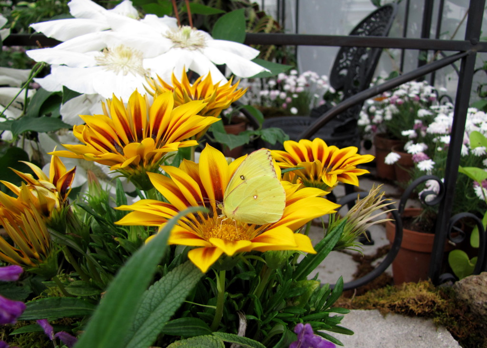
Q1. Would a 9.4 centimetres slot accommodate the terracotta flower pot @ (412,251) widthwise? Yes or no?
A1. no

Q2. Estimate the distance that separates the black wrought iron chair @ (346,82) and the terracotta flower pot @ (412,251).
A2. 61.4 centimetres

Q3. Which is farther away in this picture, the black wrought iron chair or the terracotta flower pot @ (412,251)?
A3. the black wrought iron chair

